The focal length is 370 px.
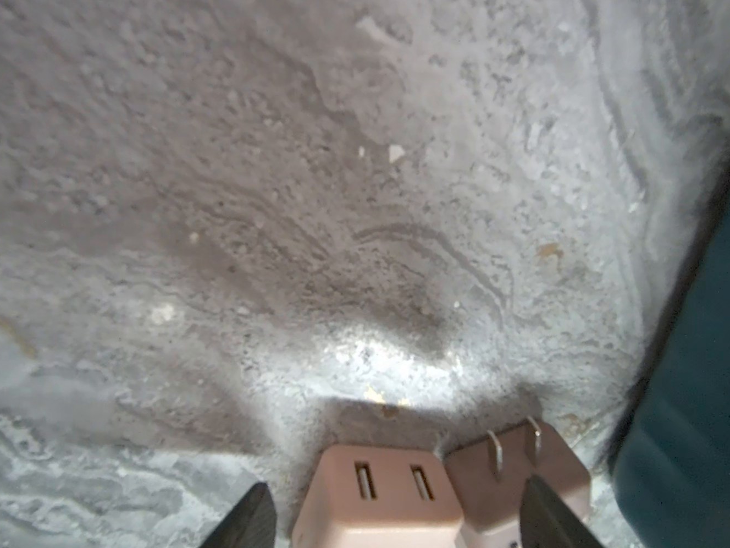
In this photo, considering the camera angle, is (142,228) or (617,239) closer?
(142,228)

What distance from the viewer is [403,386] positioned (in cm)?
10.7

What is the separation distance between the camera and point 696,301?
0.111 meters

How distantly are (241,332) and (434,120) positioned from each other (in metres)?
0.064

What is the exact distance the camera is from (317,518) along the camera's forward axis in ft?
0.320

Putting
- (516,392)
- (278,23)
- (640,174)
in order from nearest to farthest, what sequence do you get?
(278,23), (640,174), (516,392)

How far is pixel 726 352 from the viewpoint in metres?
0.102

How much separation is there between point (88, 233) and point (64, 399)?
1.54 inches

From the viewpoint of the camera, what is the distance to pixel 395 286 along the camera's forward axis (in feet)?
0.310

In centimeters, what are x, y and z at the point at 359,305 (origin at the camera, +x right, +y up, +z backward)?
(-0.1, -0.8, -9.5)

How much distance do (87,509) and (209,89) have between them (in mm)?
105

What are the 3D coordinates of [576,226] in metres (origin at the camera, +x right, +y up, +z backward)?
(0.059, 0.012, -0.097)

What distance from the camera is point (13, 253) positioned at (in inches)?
3.02

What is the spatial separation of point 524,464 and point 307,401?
7.1cm

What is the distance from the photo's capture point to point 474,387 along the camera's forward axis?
113 mm

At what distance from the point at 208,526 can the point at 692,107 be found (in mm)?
174

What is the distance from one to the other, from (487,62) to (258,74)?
0.153ft

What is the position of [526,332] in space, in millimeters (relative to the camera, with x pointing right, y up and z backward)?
(50, -17, -109)

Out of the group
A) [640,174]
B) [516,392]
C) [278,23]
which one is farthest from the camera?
[516,392]

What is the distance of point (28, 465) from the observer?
0.095 meters

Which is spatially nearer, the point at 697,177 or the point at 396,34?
the point at 396,34

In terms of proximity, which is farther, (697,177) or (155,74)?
(697,177)

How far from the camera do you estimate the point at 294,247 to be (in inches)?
3.38
